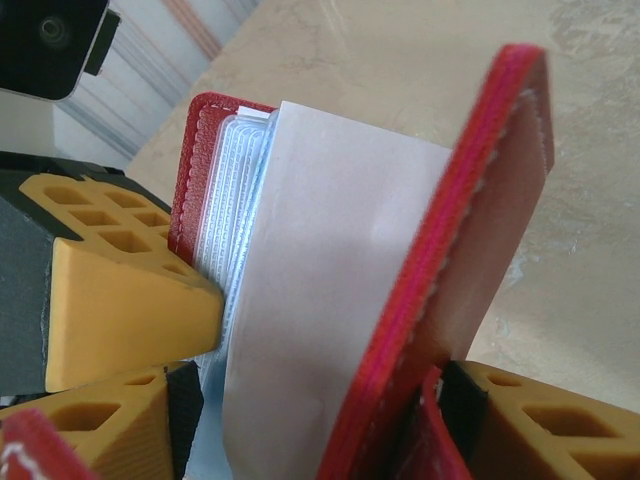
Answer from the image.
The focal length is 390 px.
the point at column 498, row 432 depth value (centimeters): 6.8
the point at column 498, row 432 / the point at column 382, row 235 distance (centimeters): 4.2
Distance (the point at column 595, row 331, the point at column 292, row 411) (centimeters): 24.4
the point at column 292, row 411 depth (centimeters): 9.4
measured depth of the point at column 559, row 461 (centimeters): 5.4
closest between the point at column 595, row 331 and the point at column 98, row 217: point at column 98, row 217
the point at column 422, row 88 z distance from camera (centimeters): 40.8
